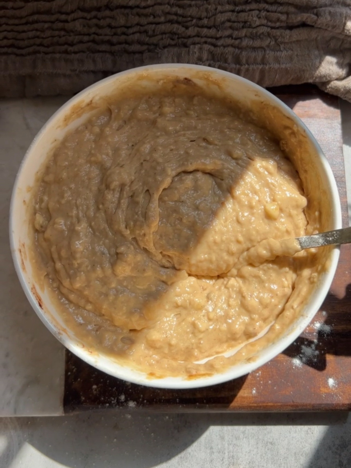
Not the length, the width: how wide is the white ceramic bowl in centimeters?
23.5

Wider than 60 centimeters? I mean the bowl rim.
Nope

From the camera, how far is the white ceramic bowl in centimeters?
50.7

